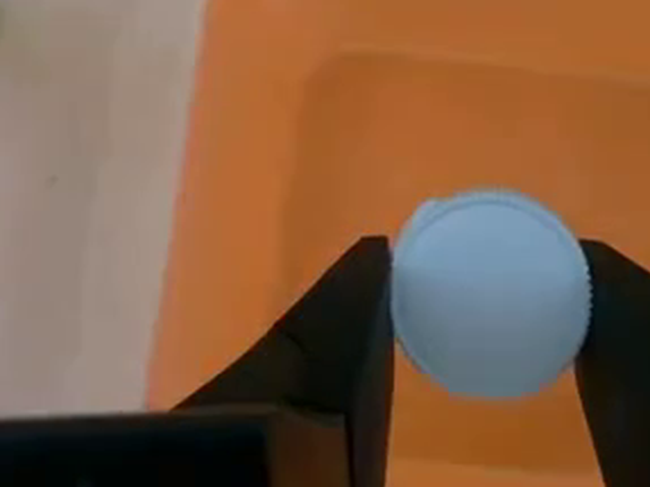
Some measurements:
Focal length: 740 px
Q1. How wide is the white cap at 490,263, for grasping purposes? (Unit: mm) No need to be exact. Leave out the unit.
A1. 25

